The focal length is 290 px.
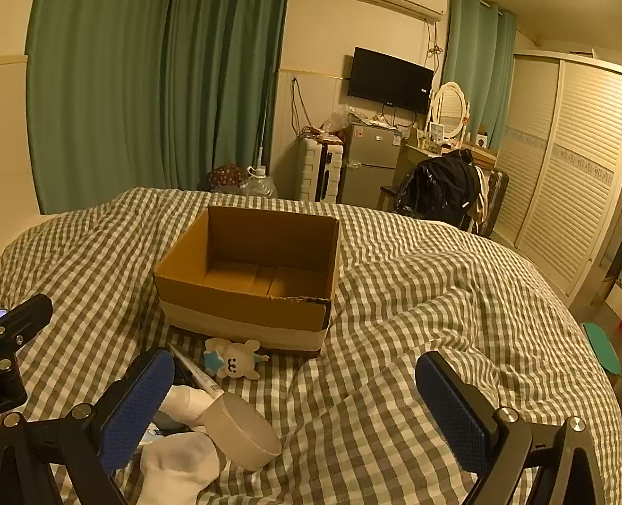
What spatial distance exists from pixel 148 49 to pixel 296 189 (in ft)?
5.195

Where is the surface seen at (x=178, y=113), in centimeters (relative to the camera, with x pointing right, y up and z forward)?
(-105.6, 114.0, 199.3)

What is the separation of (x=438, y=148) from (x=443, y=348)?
227.6cm

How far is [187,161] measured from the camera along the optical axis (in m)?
2.224

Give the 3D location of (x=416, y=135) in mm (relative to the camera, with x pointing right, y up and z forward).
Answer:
(888, 985, 2190)

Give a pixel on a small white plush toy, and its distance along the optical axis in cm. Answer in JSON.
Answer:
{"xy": [235, 359], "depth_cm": 31.6}

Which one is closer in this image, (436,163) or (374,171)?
(436,163)

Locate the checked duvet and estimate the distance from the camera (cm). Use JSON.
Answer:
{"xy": [438, 308], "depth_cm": 39.7}

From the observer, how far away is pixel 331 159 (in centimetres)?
196.0

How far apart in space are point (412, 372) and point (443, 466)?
0.126 meters

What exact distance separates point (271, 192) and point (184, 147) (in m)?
0.987

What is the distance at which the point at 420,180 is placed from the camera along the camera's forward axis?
1.469 m

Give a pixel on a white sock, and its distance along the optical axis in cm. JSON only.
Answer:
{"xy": [176, 478], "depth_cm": 17.2}

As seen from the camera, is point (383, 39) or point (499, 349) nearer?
point (499, 349)

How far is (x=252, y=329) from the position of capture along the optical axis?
1.089 ft

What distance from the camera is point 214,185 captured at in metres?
2.255

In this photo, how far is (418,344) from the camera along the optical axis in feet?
1.126

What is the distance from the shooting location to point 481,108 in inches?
87.14

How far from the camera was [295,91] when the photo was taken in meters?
2.071

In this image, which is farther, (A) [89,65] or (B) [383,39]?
(B) [383,39]
